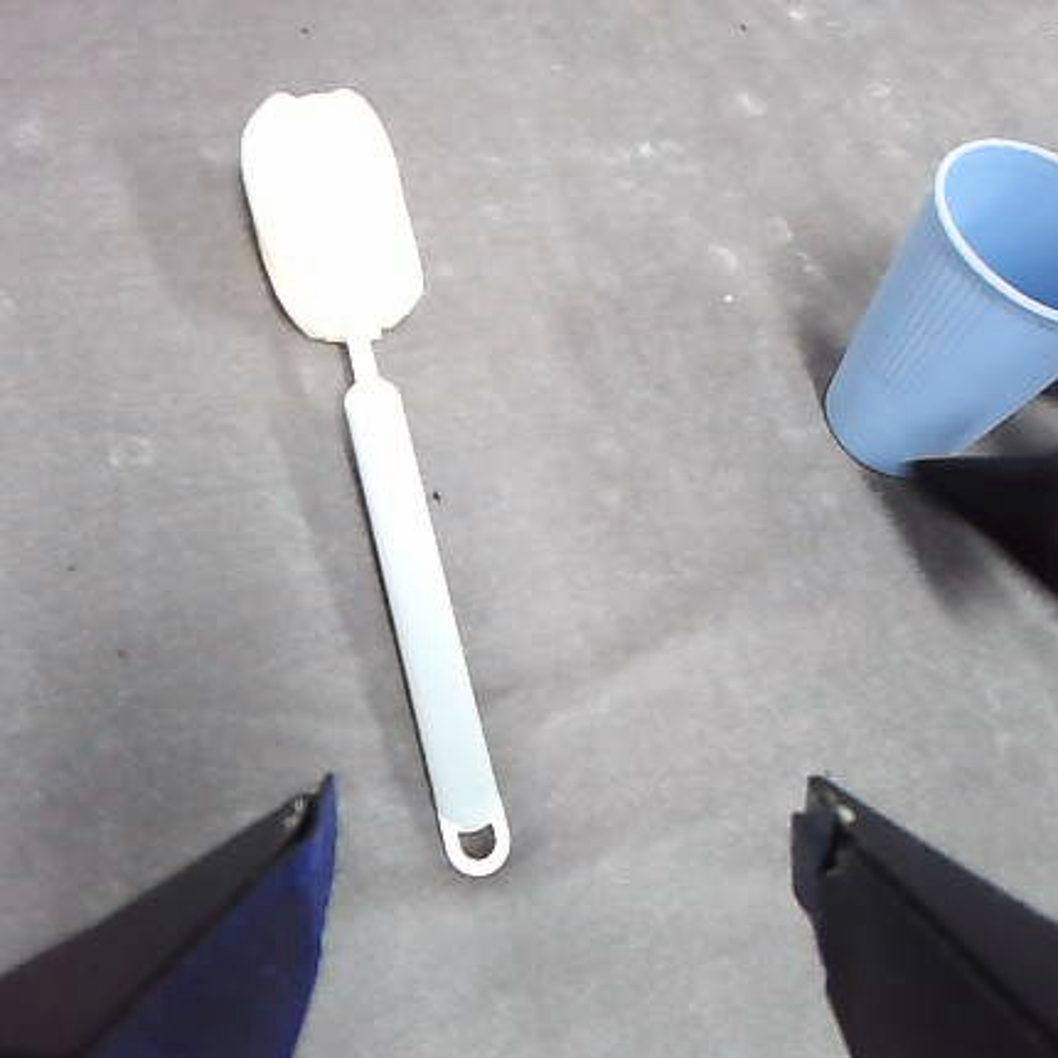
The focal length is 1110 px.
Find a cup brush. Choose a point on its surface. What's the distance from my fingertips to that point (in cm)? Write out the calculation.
Where the fingertips would meet: pixel (569, 817), depth ≈ 13.3 cm
Cup brush: pixel (412, 554), depth ≈ 35.0 cm
Ahead = object depth - fingertip depth = 35.0 - 13.3 = 21.7 cm
Right of the fingertips ≈ -5.0 cm
Down from the fingertips ≈ -3.9 cm
Total distance = √(ahead² + right² + down²) = √(21.7² + (-5.0)² + (-3.9)²) = 22.6 cm
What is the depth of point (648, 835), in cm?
34.9
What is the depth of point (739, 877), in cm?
35.0
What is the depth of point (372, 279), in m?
0.388
